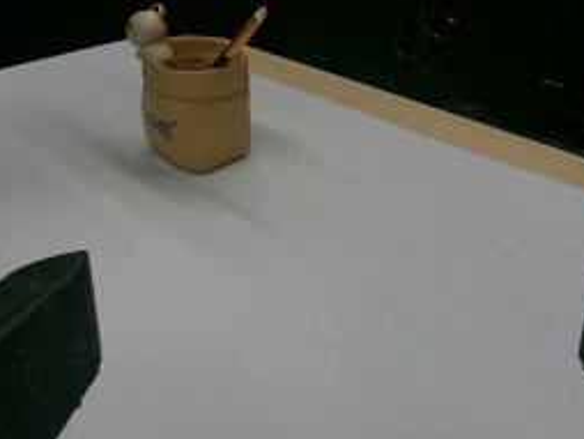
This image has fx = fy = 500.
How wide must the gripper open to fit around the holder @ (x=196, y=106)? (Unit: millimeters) About 75 millimeters.
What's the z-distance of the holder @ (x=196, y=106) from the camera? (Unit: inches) Somewhere near 13.1 inches.
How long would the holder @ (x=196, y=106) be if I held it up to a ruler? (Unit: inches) 4.2 inches.
